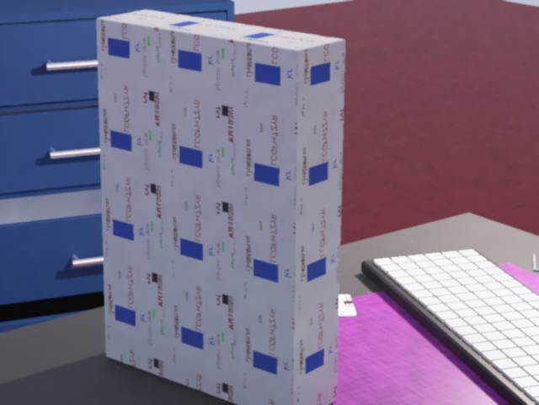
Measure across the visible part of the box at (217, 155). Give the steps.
Real size ~ 30.4 cm
Edge pixels: (211, 394), (221, 21)
Size in the image = sqrt((221 - 211)**2 + (394 - 21)**2) = 373 px
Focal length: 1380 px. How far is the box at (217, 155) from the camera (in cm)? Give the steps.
Distance from the camera = focal length * real size / size in the image = 1380 * 30.4 / 373 = 112.5 cm
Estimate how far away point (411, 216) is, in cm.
358.9
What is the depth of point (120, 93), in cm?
112.2
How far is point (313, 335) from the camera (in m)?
1.083
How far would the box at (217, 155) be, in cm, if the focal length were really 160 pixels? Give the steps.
Distance from the camera = focal length * real size / size in the image = 160 * 30.4 / 373 = 13.0 cm
